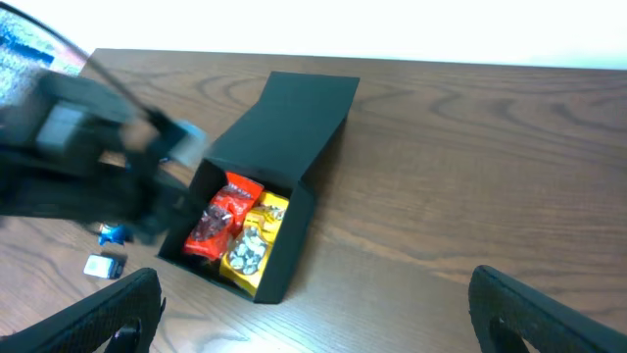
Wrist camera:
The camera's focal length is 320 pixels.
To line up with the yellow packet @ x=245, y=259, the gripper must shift left.
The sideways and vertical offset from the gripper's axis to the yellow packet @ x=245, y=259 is 9.8 cm left and 23.7 cm down.
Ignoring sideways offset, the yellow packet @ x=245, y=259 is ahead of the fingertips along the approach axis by 30.3 cm.
